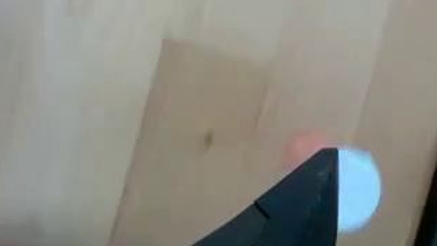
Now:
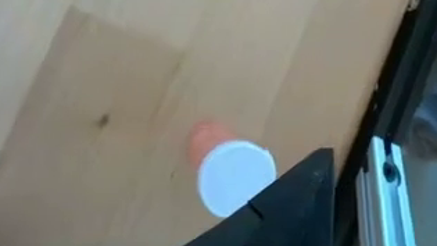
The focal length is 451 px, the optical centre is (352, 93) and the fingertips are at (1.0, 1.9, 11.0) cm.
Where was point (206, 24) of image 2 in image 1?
[289, 35]
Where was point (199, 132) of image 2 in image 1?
[296, 142]
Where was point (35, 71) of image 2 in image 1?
[144, 101]
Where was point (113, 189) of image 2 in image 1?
[225, 202]
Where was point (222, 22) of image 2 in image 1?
[305, 32]
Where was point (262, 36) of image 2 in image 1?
[345, 40]
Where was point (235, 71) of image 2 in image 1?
[323, 78]
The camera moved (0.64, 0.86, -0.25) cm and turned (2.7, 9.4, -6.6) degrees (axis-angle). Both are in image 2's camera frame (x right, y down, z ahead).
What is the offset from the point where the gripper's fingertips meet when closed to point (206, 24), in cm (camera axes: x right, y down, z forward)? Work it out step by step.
In image 1: (289, 35)
Lens distortion: small, but there's too little parallax to triangulate reliably
Depth by eye ~ 19.2 cm
Right of the camera = (x - centre x) * depth / focal length = (206 - 352) * 19.2 / 451 = -6.2 cm
Down from the camera = (y - centre y) * depth / focal length = (24 - 93) * 19.2 / 451 = -2.9 cm
Offset = (right, down, depth) - fingertips = (-6.2, -2.9, 19.2) - (1.0, 1.9, 11.0) = (-7.2, -4.8, 8.2) cm
Between the fingers? no
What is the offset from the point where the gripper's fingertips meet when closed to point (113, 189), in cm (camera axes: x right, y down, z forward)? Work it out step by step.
In image 1: (225, 202)
Lens distortion: small
With the camera's turn undone = (225, 202) rotated by (-2.7, -9.4, 6.6) degrees = (124, 212)
Parallax in y = 212 - 189 = 23 px
Pixels from centre = 212 - 93 = 119 px
Depth = (focal length * move down - pixels from centre * move ahead) / parallax = (451 * 0.86 - 119 * (-0.25)) / 23 = (387.86 - (-29.75)) / 23 = 417.61 / 23 = 18.2 cm
Right of the camera = (x - centre x) * depth / focal length = (113 - 352) * 18.2 / 451 = -9.6 cm
Down from the camera = (y - centre y) * depth / focal length = (189 - 93) * 18.2 / 451 = 3.9 cm
Offset = (right, down, depth) - fingertips = (-9.6, 3.9, 18.2) - (1.0, 1.9, 11.0) = (-10.6, 2.0, 7.2) cm
Between the fingers? no
